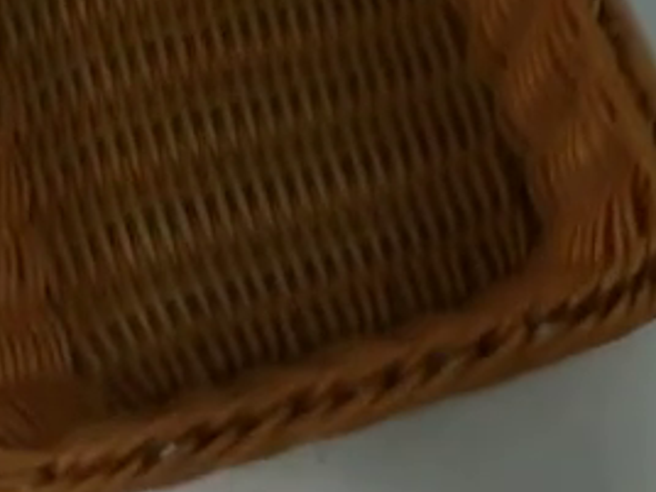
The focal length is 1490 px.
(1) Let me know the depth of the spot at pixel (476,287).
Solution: Its depth is about 39.7 cm.
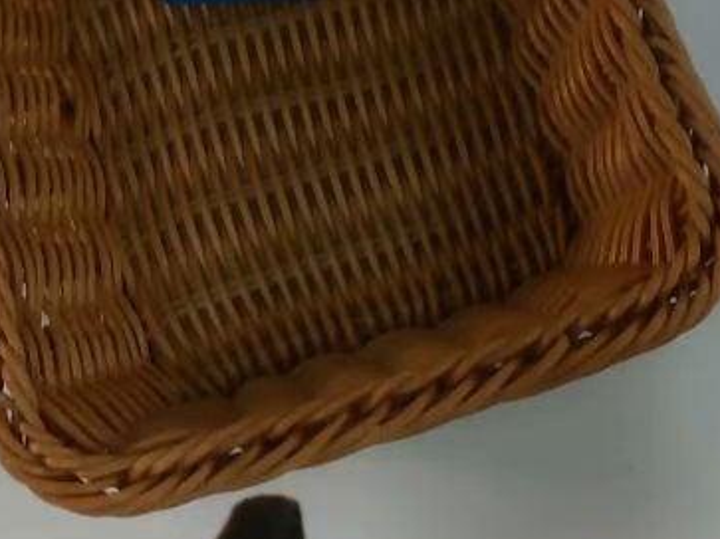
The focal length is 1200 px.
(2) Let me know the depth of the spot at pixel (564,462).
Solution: Its depth is about 34.9 cm.
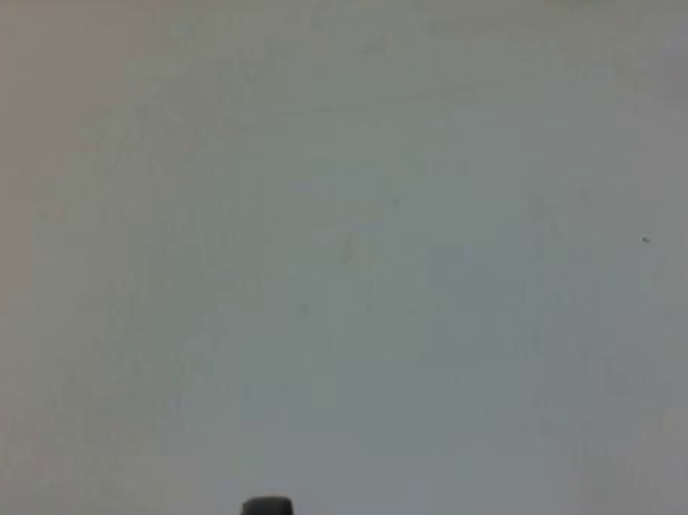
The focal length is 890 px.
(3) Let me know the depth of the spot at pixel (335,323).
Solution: Its depth is about 50.0 cm.
